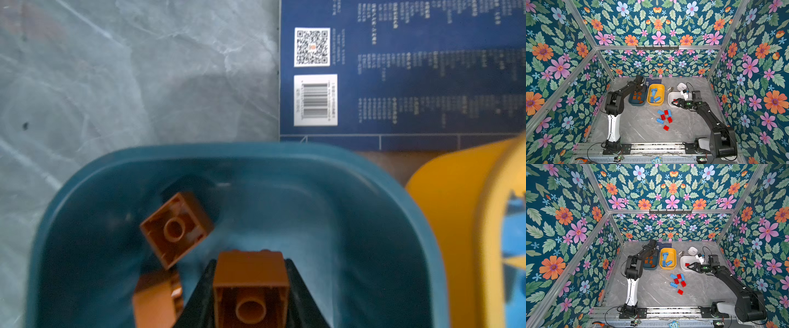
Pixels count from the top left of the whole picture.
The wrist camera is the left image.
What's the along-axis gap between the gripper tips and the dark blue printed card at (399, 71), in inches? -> 2.9 inches
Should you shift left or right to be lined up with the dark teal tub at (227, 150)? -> Left
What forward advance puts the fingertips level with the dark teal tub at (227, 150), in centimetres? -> 0.6 centimetres
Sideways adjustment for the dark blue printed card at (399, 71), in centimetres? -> Right: 9.7 centimetres
